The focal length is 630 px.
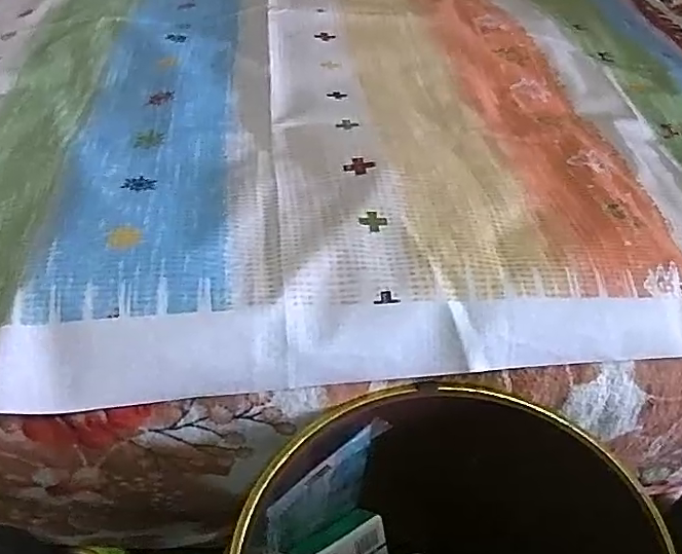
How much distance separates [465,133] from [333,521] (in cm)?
30.3

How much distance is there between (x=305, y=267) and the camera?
1.145ft

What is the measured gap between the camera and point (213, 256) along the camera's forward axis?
0.348 meters

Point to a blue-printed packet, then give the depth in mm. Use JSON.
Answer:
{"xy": [326, 484], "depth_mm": 351}

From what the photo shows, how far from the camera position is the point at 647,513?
0.308 m

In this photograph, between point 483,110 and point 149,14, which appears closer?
point 483,110

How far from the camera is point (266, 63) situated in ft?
1.736

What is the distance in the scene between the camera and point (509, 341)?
1.136 feet

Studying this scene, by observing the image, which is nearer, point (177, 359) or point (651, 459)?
point (177, 359)

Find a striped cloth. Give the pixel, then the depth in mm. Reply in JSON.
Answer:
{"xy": [279, 145], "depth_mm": 437}

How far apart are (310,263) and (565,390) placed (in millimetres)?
170

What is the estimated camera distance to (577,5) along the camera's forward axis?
82.3 cm

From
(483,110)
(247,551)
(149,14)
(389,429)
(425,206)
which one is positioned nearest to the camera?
(247,551)

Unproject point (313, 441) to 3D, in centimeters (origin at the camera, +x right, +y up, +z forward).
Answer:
(-1.6, -8.6, 32.8)

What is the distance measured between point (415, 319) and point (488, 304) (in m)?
0.044

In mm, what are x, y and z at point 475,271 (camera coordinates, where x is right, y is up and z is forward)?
(77, 4, 359)

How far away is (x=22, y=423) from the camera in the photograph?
301mm

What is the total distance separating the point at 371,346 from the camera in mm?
334

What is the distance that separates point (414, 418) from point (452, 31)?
449mm
